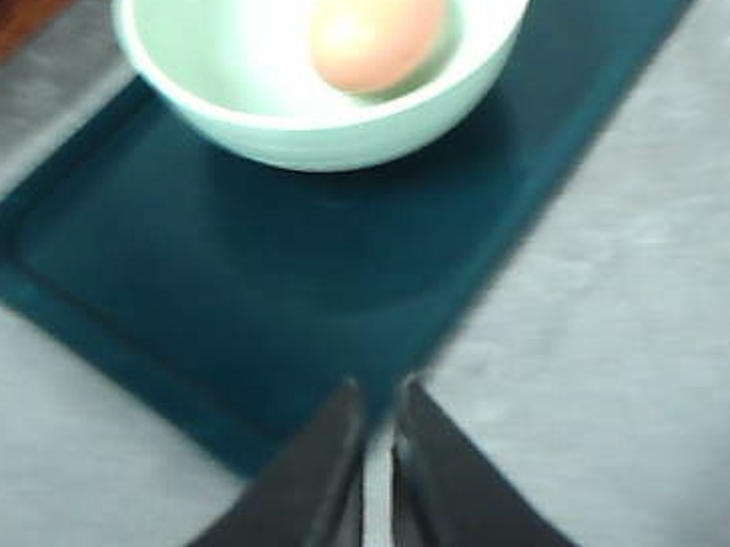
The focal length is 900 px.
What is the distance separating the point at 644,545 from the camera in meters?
0.252

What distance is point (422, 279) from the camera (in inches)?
11.60

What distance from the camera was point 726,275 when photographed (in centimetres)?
28.8

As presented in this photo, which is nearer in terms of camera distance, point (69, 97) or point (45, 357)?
point (45, 357)

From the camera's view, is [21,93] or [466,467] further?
[21,93]

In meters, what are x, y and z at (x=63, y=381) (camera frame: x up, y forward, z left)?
(-0.034, 0.296, 0.096)

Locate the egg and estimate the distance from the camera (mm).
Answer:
(376,23), 299 mm

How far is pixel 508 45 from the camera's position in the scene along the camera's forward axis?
274 mm

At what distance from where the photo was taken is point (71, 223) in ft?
1.056

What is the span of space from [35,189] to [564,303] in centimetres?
19.1

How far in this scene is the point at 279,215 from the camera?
0.314 meters

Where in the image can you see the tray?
(259, 295)

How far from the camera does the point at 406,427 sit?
11.0 centimetres

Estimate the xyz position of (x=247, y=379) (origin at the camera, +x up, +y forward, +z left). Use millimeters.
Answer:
(-33, 284, 36)

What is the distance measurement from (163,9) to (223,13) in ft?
0.099

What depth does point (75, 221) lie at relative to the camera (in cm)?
32.2

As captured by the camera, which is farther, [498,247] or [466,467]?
[498,247]

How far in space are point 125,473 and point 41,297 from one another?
2.65 inches

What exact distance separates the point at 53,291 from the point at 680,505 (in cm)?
20.6
